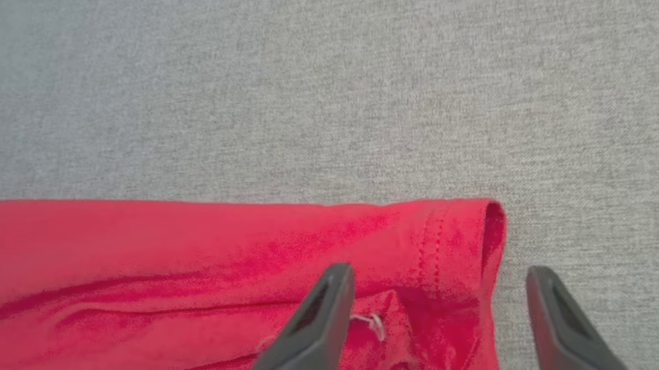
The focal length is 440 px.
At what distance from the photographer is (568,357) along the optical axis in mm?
68

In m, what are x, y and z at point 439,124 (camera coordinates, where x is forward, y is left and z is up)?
(0.169, -0.043, 0.024)

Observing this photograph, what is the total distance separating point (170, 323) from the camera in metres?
0.18

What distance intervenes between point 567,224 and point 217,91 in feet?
0.55

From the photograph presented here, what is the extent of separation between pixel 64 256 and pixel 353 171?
0.411 feet

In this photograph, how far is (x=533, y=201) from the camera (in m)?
0.14

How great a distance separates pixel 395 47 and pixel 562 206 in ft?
0.32

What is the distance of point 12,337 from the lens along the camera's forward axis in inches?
8.18

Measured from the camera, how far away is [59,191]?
0.809 feet

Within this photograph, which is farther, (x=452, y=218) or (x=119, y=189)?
(x=119, y=189)

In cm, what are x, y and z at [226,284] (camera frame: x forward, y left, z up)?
(17.2, 3.8, -3.7)

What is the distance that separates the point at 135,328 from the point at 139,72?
135mm

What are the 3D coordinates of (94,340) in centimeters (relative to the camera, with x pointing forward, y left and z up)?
(19.1, 9.3, -6.3)

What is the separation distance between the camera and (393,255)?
13.5cm

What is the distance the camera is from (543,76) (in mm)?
158

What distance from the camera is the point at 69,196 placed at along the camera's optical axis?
0.24 m

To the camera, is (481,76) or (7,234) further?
(7,234)

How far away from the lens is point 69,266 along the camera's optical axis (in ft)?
0.64

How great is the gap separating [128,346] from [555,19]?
21.1cm

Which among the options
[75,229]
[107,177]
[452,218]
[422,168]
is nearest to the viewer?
[452,218]

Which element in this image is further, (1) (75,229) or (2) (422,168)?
(1) (75,229)

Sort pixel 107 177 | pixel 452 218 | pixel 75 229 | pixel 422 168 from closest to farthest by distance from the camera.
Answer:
1. pixel 452 218
2. pixel 422 168
3. pixel 75 229
4. pixel 107 177

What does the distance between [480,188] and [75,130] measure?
0.21 meters
